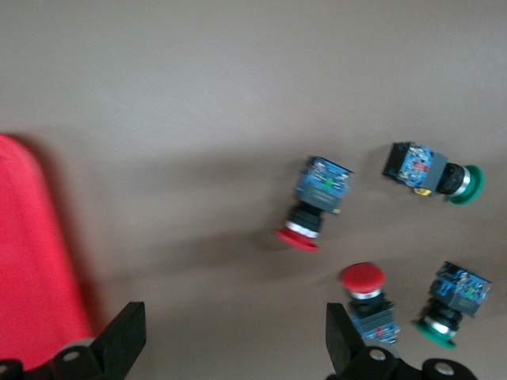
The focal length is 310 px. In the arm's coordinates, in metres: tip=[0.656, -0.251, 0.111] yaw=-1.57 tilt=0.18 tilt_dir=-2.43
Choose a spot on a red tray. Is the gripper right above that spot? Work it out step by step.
Red tray: at (43, 313)
Going straight down, the gripper lands at: (228, 231)
Error right in the image ≈ -0.170 m
Error up in the image ≈ -0.065 m
Image right, in the arm's axes = (cos(yaw), sin(yaw)) = (cos(-1.57), sin(-1.57)) = (0.001, -1.000)
Image up, in the arm's axes = (-sin(yaw), cos(yaw)) = (1.000, 0.001)
Move = error right * image right + error up * image up = -0.170 * (0.001, -1.000) + (-0.065) * (1.000, 0.001) = (-0.065, 0.170) m
Goal = tip + move = (0.656, -0.251) + (-0.065, 0.170) = (0.591, -0.081) m
Distance to move = sqrt((-0.065)^2 + 0.170^2) = 0.182 m
Lined up (within 0.02 m)? 0.182 >= 0.02, so no
